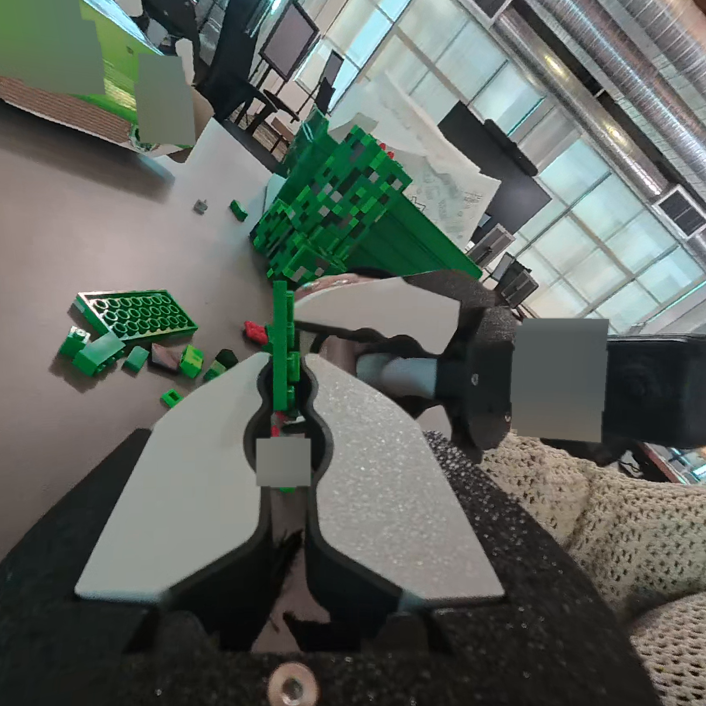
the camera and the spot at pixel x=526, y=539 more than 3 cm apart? Yes
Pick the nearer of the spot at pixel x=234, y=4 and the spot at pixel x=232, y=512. It's the spot at pixel x=232, y=512.
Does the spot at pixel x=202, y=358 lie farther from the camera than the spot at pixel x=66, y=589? Yes
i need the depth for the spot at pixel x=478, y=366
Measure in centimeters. Estimated at 22.1 cm.
